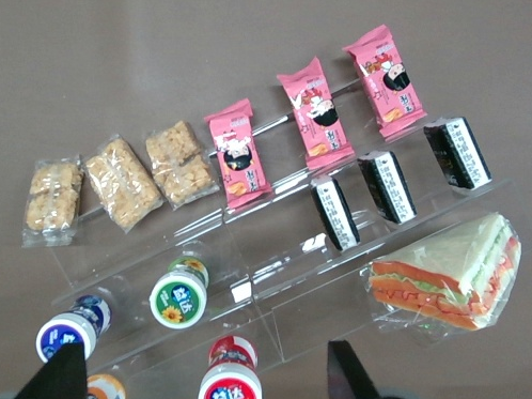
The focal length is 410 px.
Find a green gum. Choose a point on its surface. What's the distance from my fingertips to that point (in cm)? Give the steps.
Where the fingertips would meet: pixel (210, 345), depth ~ 15.5 cm
Green gum: pixel (181, 296), depth ~ 41.0 cm
Forward = object depth - fingertip depth = 41.0 - 15.5 = 25.5 cm
Right of the fingertips ~ -4.6 cm
Down from the fingertips ~ 3.9 cm
Total distance = sqrt(forward**2 + right**2 + down**2) = sqrt(25.5**2 + (-4.6)**2 + 3.9**2) = 26.2 cm
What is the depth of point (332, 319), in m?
0.58
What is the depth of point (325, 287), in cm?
57.7
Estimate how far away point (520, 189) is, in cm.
55.8
